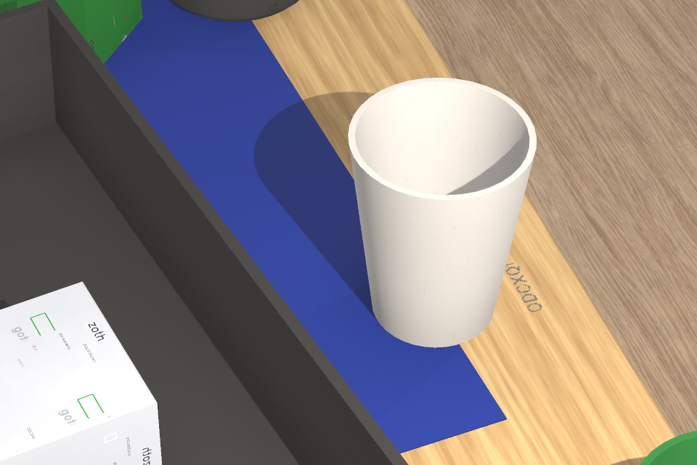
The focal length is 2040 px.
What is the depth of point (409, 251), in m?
0.875
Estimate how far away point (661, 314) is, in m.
1.975
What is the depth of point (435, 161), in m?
0.927
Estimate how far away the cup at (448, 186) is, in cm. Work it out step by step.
True size ≈ 11.9 cm
Opposite edges: (433, 78), (470, 338)
Apparent size = √((470 - 433)² + (338 - 78)²) = 263 px
Distance from the camera = focal length × true size / apparent size = 2040 × 11.9 / 263 = 92.3 cm
